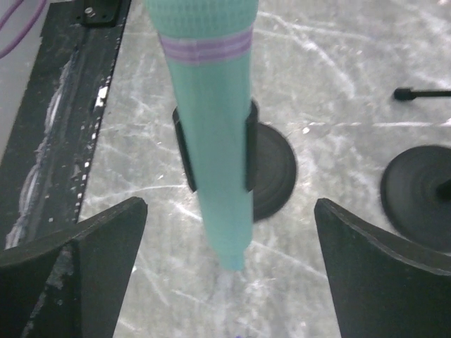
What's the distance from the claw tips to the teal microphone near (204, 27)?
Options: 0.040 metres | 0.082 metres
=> 0.082 metres
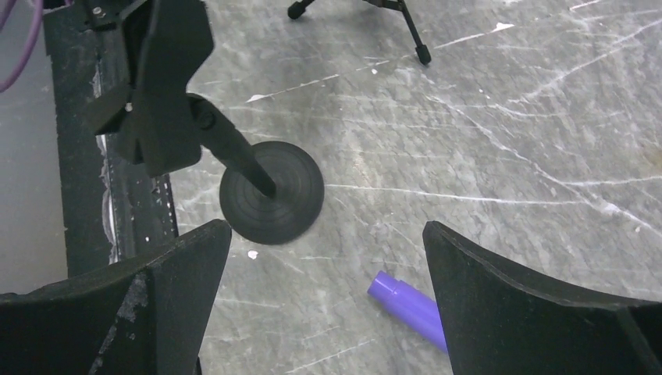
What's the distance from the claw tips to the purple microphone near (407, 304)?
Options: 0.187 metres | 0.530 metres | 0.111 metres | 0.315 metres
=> 0.187 metres
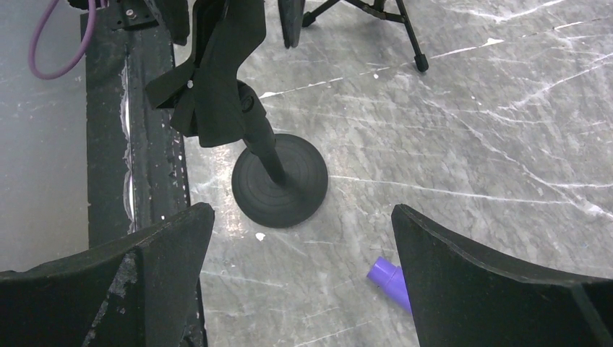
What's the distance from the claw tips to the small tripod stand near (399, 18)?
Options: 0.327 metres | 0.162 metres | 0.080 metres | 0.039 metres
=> 0.327 metres
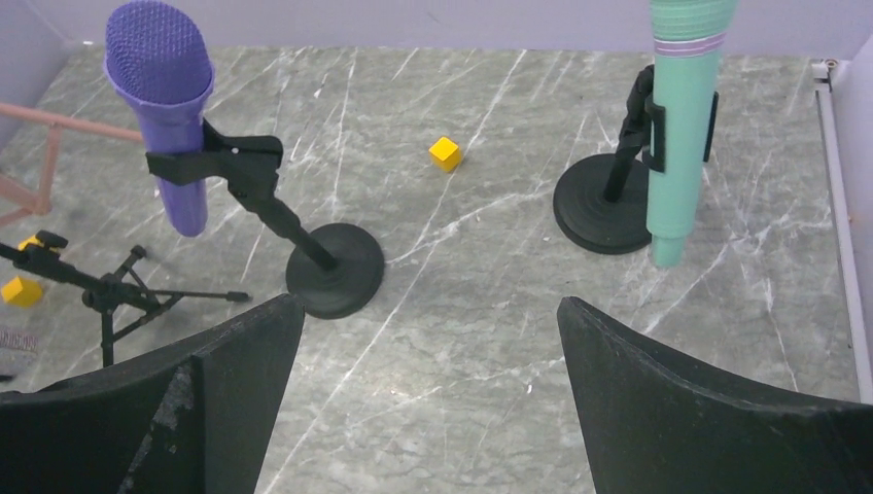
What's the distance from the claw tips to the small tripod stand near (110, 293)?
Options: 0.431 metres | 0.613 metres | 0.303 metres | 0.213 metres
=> 0.431 metres
